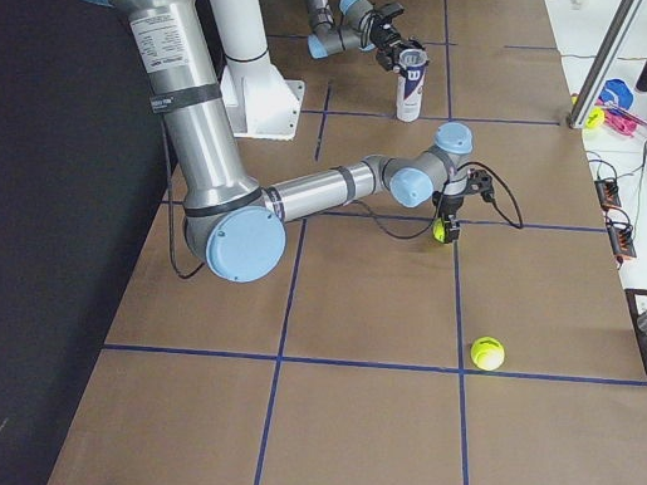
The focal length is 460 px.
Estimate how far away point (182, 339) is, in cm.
104.6
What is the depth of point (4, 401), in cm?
88.4
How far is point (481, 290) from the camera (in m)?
1.117
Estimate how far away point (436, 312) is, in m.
1.085
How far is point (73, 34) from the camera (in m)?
0.963
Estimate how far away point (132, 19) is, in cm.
58.0
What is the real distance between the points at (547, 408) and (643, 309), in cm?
36.3
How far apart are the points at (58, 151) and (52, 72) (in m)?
0.155
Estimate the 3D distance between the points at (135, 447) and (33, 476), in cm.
27.8
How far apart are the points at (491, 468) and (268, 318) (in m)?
0.563
